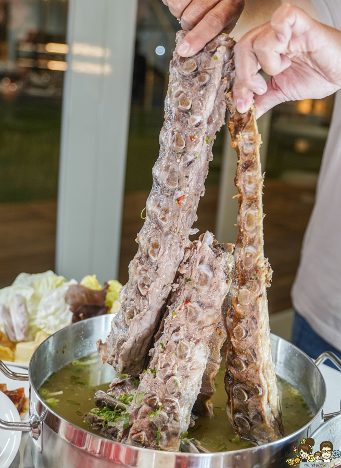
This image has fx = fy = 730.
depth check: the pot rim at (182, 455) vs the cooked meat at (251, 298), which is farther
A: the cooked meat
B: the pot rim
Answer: A
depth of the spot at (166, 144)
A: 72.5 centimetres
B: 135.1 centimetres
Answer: A
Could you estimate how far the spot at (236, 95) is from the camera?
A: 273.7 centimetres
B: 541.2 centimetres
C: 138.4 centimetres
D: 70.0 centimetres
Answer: D
